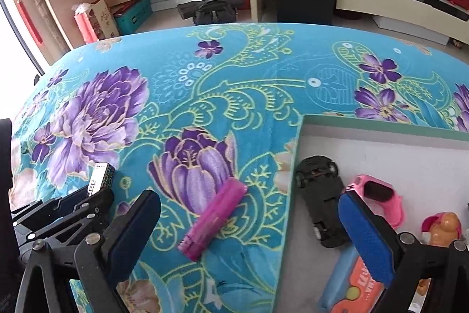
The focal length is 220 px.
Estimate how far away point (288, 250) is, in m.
0.149
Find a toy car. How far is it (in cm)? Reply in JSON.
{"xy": [320, 199], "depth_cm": 15.0}
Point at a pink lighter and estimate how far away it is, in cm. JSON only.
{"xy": [215, 216], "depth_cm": 17.0}
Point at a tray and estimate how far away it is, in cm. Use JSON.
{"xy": [424, 170], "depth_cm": 17.0}
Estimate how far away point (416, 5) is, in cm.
85.0
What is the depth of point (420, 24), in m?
0.939
